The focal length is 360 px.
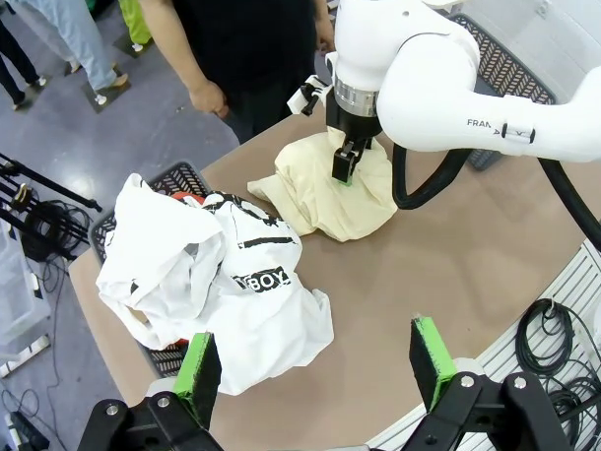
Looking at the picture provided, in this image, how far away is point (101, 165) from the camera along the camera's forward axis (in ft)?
5.815

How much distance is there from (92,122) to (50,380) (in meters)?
1.526

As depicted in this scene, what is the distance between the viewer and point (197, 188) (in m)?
0.561

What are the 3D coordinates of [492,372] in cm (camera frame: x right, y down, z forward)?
(41.7, 31.9, 65.0)

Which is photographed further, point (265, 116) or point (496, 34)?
point (496, 34)

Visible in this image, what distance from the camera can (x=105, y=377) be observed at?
4.555ft

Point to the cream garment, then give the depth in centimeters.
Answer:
(329,190), 60.0 centimeters

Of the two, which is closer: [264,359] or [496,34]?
[264,359]

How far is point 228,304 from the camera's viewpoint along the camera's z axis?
0.450 meters

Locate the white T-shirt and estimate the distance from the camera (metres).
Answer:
(216, 283), 0.464 metres

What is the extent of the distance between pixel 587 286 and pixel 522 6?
1580mm

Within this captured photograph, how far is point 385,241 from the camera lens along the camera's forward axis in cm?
62.1

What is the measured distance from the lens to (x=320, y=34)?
90.8 centimetres

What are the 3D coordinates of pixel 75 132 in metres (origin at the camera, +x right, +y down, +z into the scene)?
(-1.418, -0.587, 1.881)

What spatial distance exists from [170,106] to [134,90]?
1.151 ft

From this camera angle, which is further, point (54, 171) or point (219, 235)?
point (54, 171)

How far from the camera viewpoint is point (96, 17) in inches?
90.50

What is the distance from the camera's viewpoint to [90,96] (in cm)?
197.0

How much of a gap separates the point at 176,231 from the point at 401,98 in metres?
0.293
